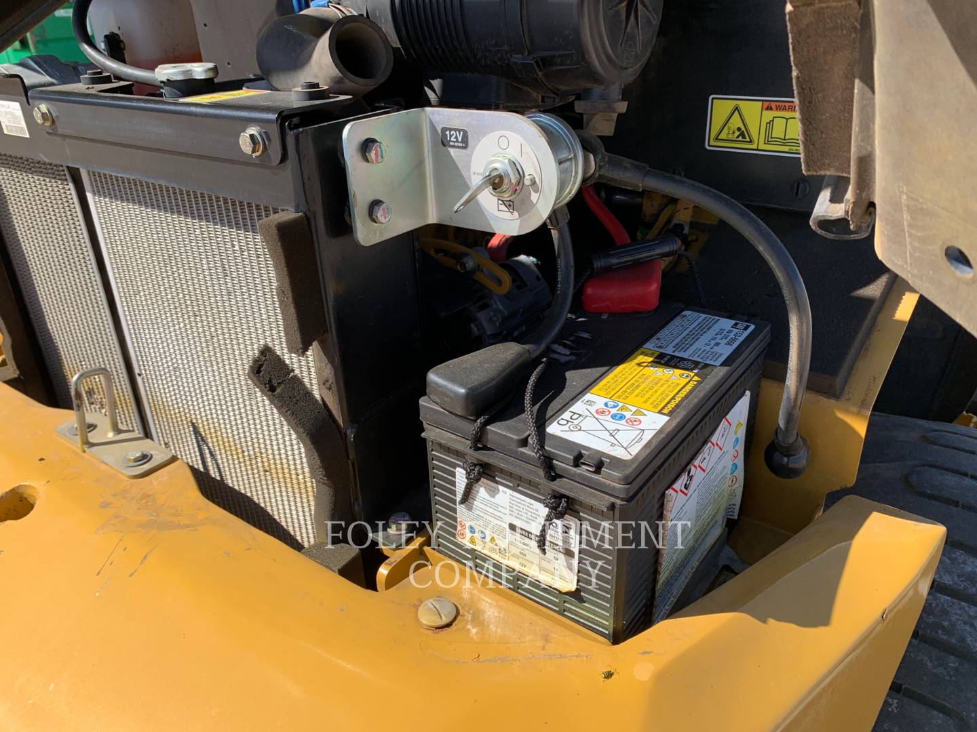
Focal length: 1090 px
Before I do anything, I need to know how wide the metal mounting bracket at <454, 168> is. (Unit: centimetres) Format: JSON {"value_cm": 8.8}
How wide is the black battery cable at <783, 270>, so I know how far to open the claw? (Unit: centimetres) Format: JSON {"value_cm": 1.9}
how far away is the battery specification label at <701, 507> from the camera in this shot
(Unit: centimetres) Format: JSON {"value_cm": 90.2}
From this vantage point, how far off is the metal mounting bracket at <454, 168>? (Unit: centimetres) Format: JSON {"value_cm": 83.1}
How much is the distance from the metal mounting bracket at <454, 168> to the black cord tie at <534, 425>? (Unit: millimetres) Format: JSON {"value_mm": 207}
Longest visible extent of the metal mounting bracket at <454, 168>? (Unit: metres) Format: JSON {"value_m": 0.175}
